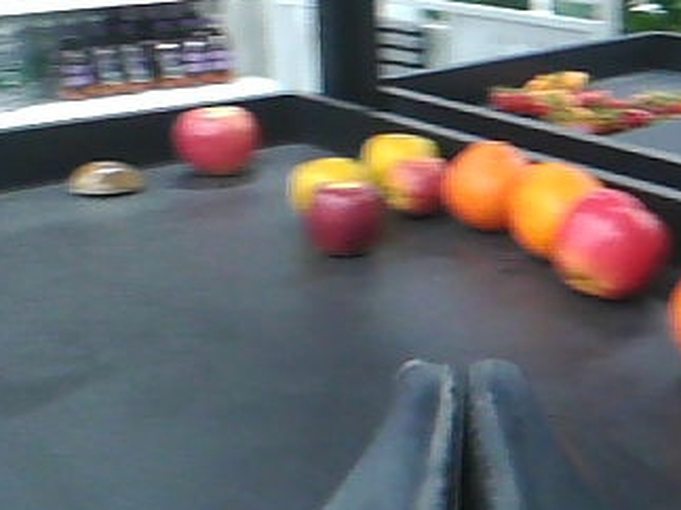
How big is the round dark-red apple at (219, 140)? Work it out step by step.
Physical size: about 10.6 cm
Endpoints: (171, 140), (260, 140)
Apparent size = 260 - 171 = 89 px
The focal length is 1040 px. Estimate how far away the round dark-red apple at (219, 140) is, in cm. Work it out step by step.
Distance = focal length * physical size / apparent size = 1040 * 10.6 / 89 = 123.9 cm
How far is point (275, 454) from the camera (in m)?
0.680
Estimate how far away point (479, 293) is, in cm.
94.1
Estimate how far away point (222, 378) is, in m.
0.779
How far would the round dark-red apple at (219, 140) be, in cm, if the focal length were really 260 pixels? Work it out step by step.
Distance = focal length * physical size / apparent size = 260 * 10.6 / 89 = 31.0 cm
